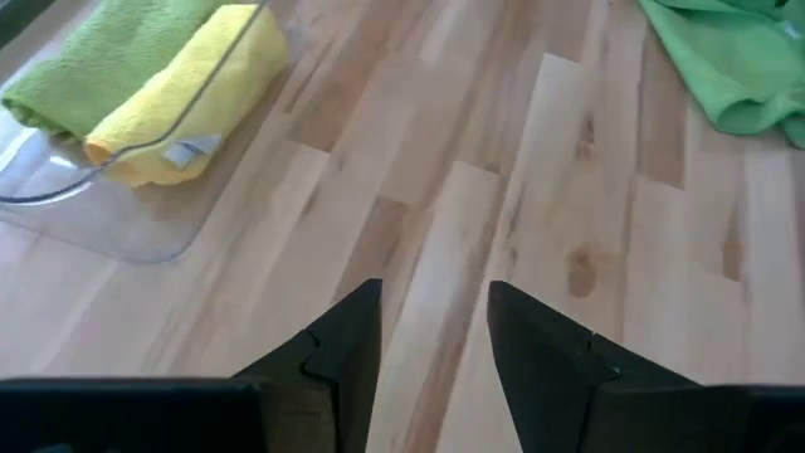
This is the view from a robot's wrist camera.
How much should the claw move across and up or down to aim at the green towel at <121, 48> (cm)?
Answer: left 19.9, up 7.8
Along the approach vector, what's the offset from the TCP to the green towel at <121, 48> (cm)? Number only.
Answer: 19.4
